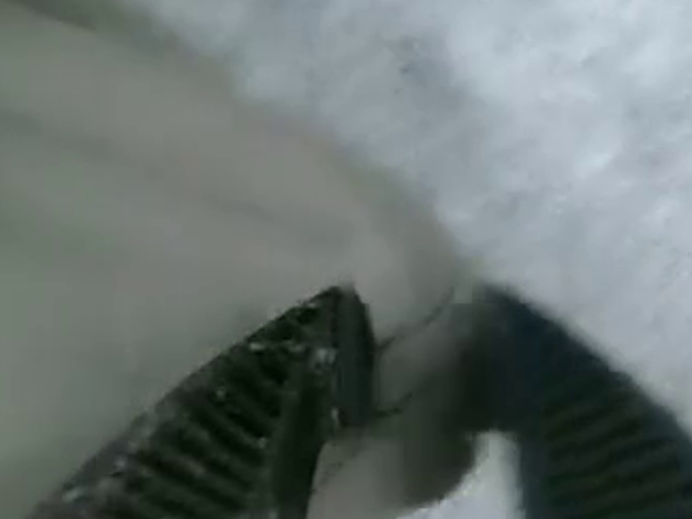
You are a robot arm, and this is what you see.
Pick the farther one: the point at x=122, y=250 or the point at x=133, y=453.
point at x=122, y=250
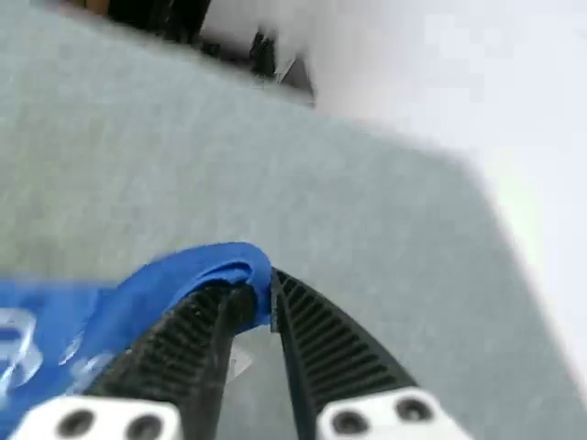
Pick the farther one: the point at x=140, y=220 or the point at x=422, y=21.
point at x=422, y=21
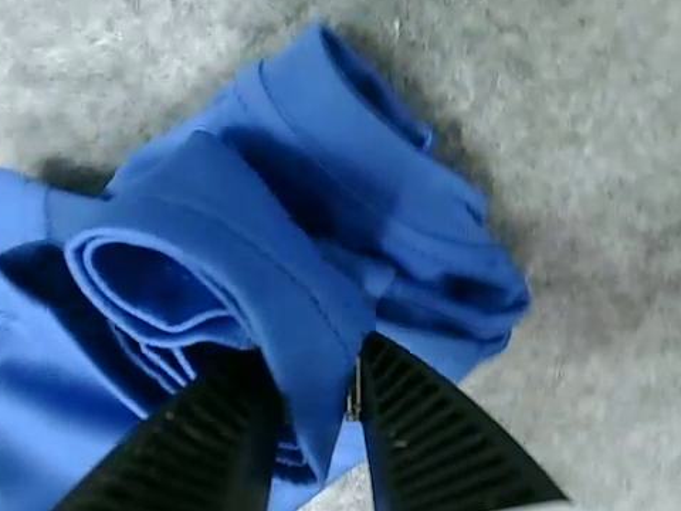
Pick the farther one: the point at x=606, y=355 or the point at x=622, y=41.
point at x=606, y=355
